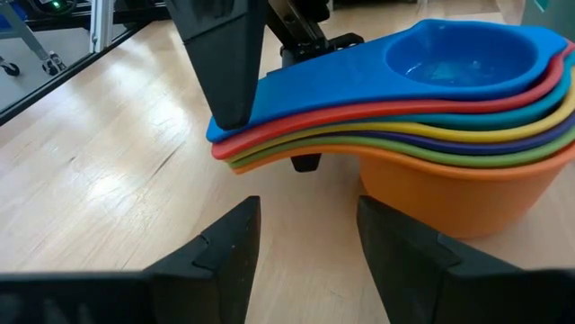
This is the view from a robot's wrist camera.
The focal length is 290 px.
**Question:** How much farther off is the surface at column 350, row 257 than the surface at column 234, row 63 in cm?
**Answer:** About 4cm further away.

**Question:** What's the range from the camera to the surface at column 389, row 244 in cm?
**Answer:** The depth is 8cm.

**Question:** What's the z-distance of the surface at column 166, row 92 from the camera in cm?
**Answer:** Its depth is about 29cm.

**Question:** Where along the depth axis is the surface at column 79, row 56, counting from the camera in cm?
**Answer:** That's 269cm.

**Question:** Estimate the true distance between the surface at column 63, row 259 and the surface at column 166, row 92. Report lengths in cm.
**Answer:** Approximately 17cm.

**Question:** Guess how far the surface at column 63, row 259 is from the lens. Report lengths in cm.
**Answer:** Close to 16cm.

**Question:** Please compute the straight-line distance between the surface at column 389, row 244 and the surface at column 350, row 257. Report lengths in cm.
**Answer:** About 6cm apart.

